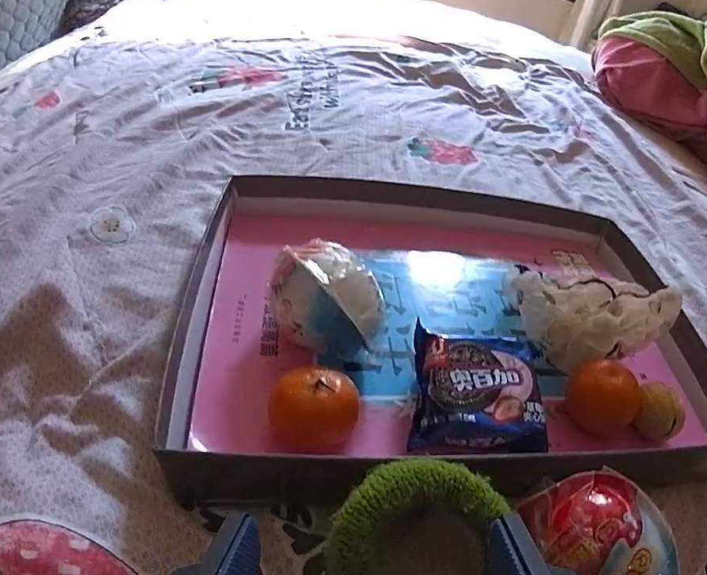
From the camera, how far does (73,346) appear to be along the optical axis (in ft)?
0.761

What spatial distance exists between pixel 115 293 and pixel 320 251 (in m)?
0.130

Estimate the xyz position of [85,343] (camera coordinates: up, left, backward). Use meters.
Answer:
(-0.023, 0.145, -0.237)

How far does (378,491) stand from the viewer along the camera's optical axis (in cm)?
14.8

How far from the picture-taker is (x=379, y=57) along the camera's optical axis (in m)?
0.693

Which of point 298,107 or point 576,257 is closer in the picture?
point 576,257

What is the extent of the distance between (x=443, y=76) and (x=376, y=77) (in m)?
0.106

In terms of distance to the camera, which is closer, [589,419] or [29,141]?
[589,419]

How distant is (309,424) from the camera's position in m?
0.189

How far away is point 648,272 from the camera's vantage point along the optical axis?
31.8 cm

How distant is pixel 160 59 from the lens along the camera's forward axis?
599 millimetres

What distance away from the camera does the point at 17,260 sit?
0.268 m

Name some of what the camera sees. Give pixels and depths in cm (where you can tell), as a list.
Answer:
- walnut (661, 409): 20.9 cm
- wrapped egg (604, 543): 13.4 cm
- fuzzy ring (415, 563)
- shallow box (656, 282)
- snack packet (476, 391): 20.7 cm
- bed (29, 233): 28.9 cm

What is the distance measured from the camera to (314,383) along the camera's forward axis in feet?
0.640

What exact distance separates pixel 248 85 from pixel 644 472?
546mm

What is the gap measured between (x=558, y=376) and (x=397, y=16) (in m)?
1.041

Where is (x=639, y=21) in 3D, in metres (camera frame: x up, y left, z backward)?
(0.655, -0.621, -0.870)

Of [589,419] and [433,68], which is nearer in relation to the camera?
[589,419]
